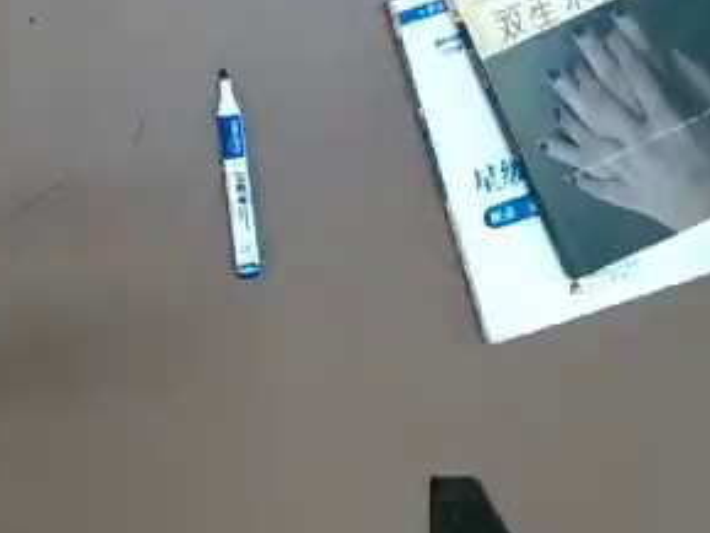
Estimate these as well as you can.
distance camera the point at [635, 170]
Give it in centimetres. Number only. 64.9
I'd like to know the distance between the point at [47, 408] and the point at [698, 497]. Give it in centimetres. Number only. 45.5
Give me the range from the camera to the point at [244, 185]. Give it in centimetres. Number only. 61.8
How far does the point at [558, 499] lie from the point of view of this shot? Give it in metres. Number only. 0.707
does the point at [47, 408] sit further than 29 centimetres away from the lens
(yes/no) Yes
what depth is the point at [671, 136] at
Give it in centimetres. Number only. 64.8
